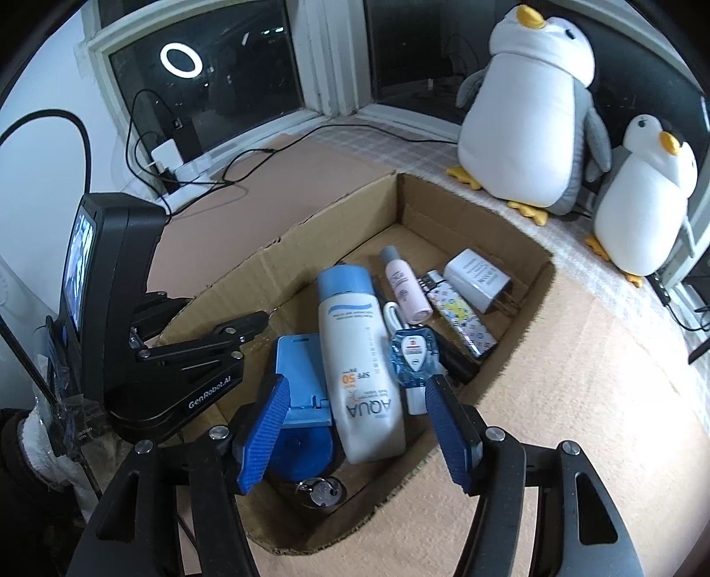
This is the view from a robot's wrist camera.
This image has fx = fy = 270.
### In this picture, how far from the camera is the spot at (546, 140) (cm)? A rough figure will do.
around 20 centimeters

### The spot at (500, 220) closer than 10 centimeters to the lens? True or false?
false

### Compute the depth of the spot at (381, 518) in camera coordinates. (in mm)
around 141 millimeters

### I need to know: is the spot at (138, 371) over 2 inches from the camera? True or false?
true

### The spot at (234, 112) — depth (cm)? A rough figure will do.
around 41 centimeters

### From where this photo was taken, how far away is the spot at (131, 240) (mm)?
around 71 millimeters

